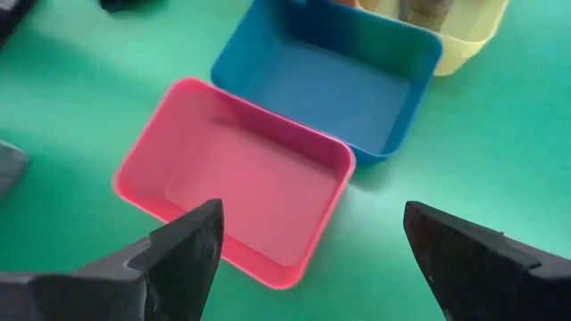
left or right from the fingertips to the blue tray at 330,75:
Right.
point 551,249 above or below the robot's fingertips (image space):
Below.
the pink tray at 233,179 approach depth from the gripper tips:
18 cm.
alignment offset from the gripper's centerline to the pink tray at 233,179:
7 cm left and 7 cm down.
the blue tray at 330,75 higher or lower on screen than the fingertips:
Higher.
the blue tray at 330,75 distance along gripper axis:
24 cm.
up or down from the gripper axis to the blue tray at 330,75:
Up.
